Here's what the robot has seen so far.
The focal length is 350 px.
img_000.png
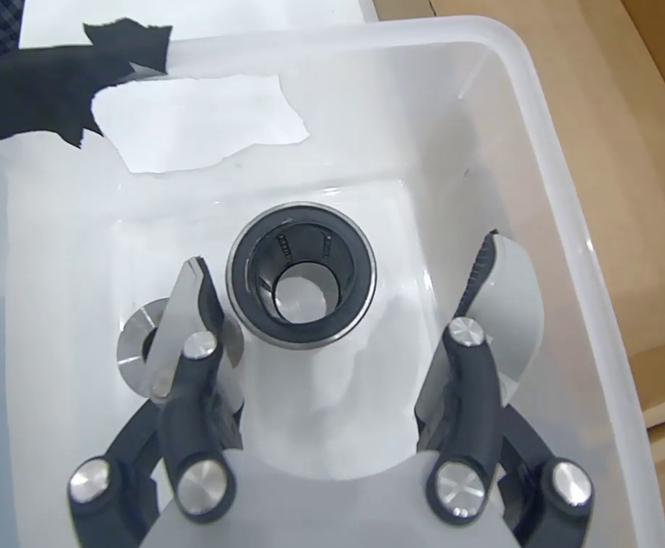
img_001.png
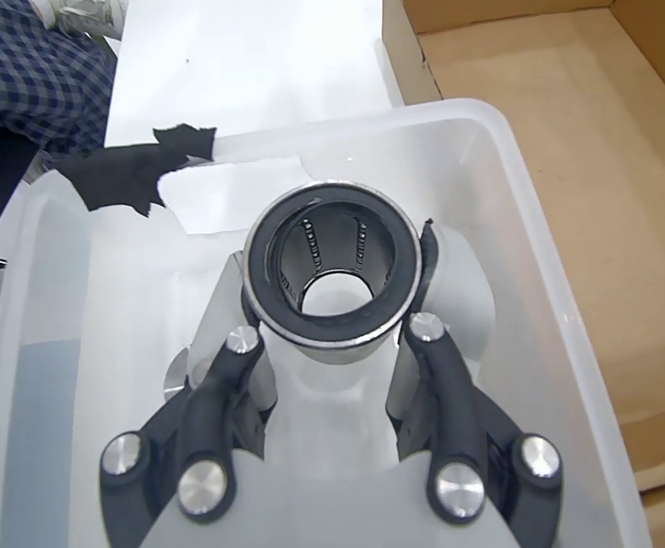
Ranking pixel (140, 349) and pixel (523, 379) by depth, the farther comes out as pixel (140, 349).
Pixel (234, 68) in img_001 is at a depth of 283 millimetres.
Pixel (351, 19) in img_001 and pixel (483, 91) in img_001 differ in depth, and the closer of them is pixel (483, 91) in img_001.
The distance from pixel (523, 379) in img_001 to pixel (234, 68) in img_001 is 309 millimetres.
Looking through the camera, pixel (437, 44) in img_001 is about 261 millimetres away.
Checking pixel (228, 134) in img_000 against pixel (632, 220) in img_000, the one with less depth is pixel (228, 134) in img_000.
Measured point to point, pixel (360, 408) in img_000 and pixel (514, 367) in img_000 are 111 millimetres apart.
